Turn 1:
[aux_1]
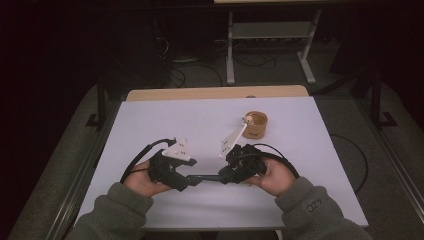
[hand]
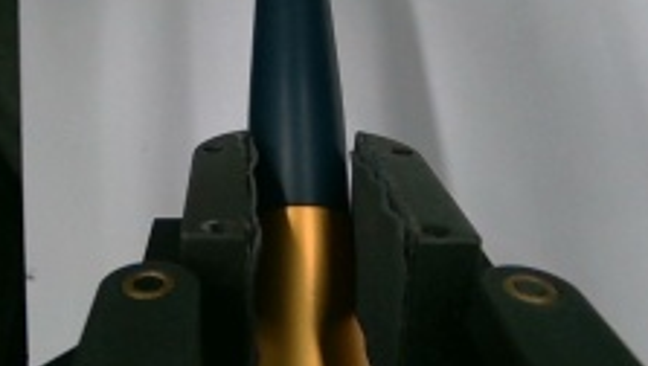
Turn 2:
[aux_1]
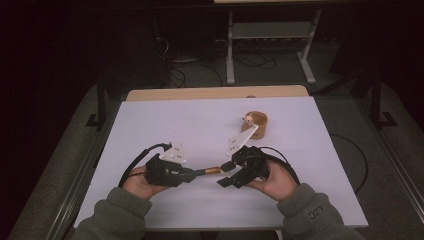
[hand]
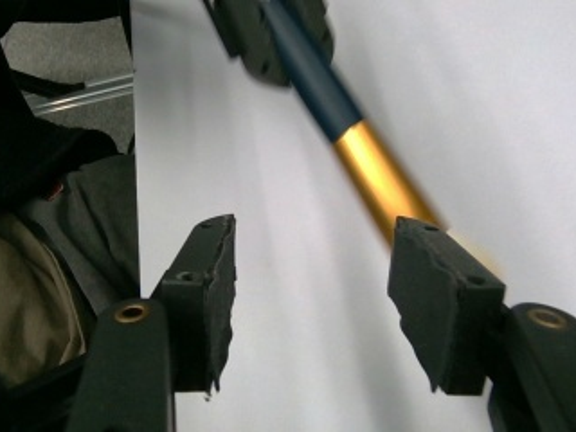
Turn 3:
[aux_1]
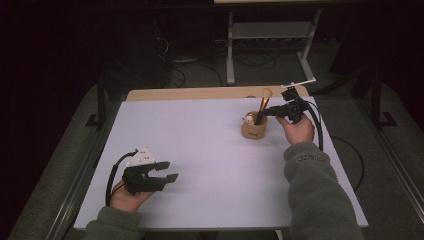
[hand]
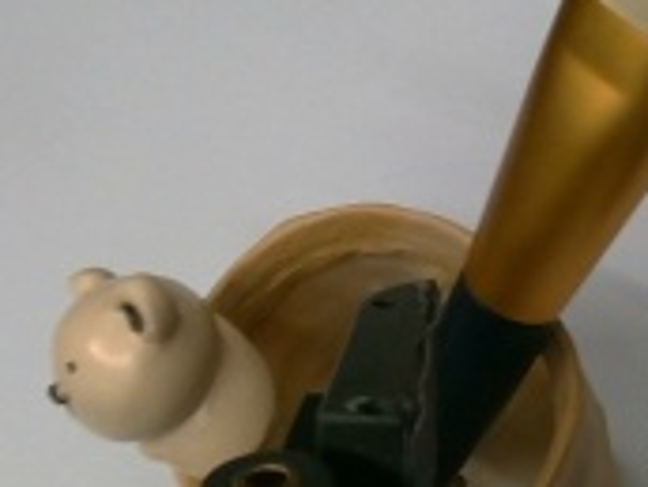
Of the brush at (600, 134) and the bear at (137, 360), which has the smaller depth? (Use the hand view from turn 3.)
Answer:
Looks like the brush.
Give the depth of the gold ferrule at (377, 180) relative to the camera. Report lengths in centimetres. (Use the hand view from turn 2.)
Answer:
Estimated at 12.9 centimeters.
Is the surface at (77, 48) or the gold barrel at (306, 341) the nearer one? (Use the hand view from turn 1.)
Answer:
The gold barrel at (306, 341) is closest.
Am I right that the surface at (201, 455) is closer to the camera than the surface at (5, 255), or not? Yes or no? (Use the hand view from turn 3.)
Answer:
yes
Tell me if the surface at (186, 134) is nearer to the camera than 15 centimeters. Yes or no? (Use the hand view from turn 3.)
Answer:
no
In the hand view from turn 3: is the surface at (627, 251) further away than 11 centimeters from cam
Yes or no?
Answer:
yes
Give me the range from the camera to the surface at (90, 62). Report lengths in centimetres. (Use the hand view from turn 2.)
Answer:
I'd estimate 114.8 centimeters.
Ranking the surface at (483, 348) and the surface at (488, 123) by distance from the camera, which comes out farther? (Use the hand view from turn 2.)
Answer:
The surface at (488, 123), by depth.
